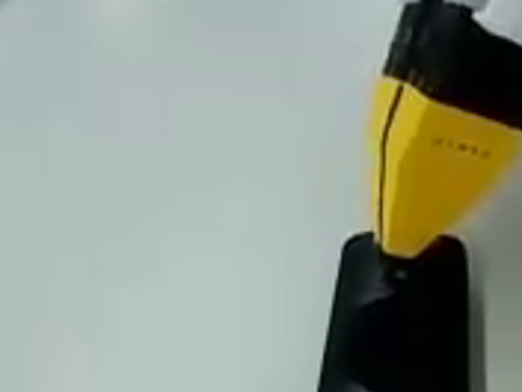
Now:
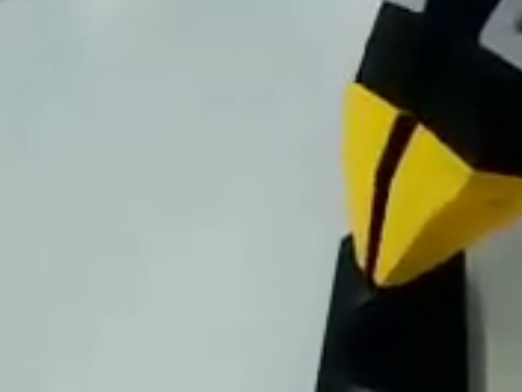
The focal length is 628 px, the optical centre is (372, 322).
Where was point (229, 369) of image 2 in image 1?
[234, 369]
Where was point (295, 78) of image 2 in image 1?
[302, 81]
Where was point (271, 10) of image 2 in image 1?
[279, 12]
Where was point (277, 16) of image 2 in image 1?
[285, 18]
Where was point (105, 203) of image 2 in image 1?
[112, 203]
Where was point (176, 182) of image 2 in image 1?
[183, 183]
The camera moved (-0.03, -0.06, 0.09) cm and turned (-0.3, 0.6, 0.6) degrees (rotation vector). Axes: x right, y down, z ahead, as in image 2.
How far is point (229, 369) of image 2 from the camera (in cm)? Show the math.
In image 1: (234, 369)
Lens distortion: small
Corrected for the turn = (234, 369) rotated by (0.3, -0.6, -0.6) degrees = (228, 367)
Disparity in y = 367 - 369 = -2 px, too small to triangulate
Estimated depth ≈ 17.7 cm
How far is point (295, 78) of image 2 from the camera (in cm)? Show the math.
In image 1: (302, 81)
Lens distortion: too large to triangulate
Estimated depth ≈ 28.1 cm
